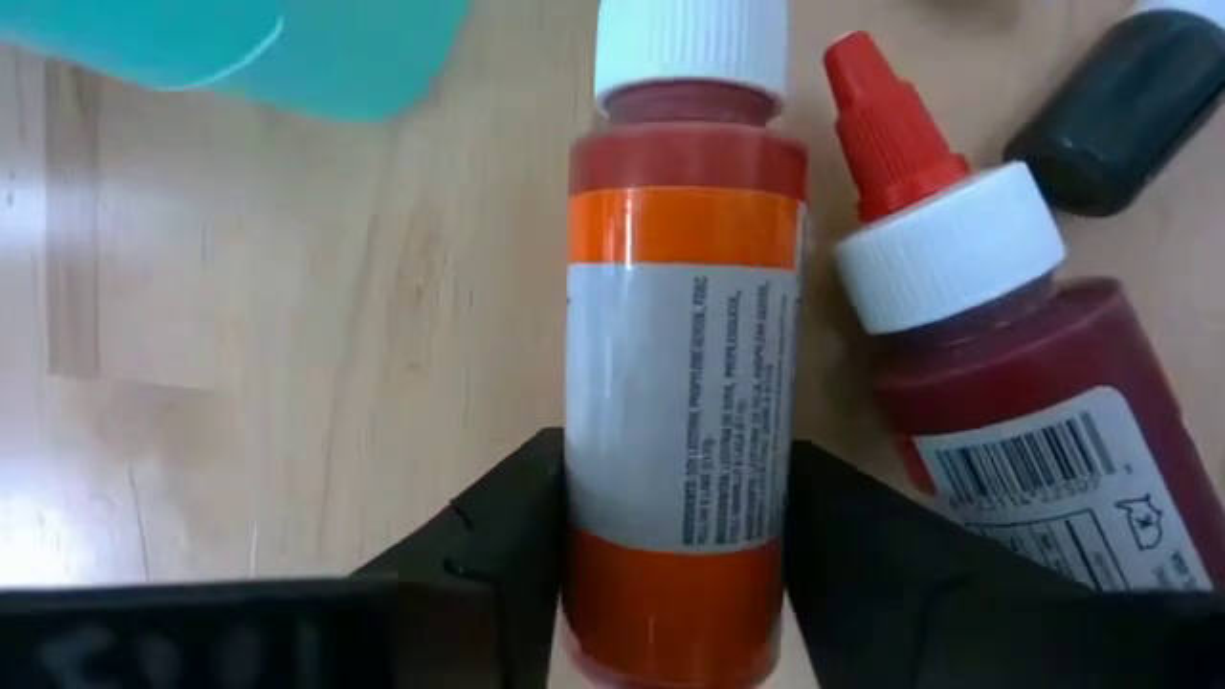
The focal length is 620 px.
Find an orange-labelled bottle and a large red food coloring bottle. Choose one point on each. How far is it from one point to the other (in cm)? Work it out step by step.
Orange-labelled bottle: pixel (686, 175), depth ≈ 7.3 cm
Large red food coloring bottle: pixel (1026, 399), depth ≈ 7.3 cm
Offset across the image ≈ 4.8 cm
Depth offset = 7.3 - 7.3 = 0.0 cm
Straight-line distance = sqrt(offset across the image^2 + depth offset^2) = sqrt(4.8^2 + 0.0^2) = 4.8 cm
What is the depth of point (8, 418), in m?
0.126
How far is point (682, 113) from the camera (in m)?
0.075
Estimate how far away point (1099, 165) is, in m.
0.085
